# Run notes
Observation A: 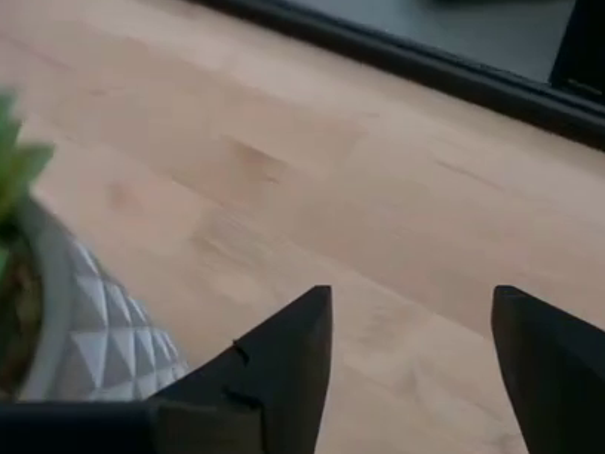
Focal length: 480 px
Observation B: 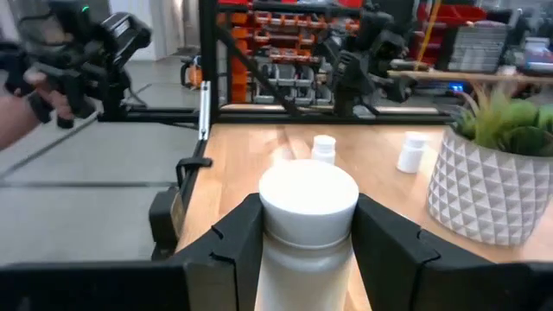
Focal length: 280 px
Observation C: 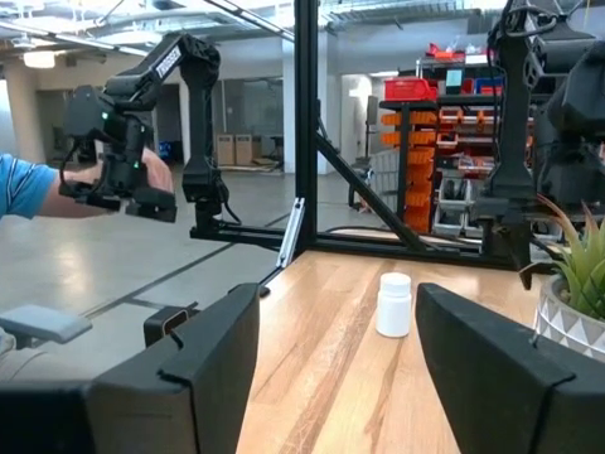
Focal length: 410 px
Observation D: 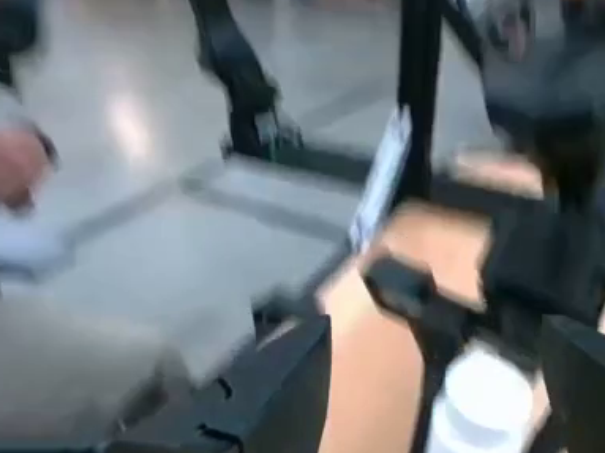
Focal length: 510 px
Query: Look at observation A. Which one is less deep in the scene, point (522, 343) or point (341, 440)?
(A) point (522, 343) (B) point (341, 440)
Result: A
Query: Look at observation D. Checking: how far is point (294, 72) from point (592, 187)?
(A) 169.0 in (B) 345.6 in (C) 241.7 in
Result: A
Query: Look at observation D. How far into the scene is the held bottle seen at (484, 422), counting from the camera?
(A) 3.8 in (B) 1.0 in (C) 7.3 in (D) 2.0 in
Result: C
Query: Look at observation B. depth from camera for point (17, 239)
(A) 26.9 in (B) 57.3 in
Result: B
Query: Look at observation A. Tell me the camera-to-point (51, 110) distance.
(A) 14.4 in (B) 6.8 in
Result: A
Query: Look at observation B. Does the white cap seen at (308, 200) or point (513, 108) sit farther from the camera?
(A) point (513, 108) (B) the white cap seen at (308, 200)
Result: A
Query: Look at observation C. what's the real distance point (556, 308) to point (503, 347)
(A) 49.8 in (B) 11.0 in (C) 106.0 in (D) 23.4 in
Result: B
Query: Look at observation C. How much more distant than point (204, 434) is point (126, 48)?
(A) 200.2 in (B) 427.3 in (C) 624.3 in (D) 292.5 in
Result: A
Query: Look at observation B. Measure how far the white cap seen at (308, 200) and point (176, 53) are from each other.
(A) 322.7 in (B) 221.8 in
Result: B
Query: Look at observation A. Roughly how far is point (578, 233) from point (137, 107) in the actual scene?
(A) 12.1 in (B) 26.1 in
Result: A
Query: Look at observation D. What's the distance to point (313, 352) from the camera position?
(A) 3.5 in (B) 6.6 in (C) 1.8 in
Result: A
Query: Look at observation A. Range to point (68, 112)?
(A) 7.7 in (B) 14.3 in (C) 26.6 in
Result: B
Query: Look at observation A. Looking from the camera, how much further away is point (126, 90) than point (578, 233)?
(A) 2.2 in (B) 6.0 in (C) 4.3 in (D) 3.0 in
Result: C
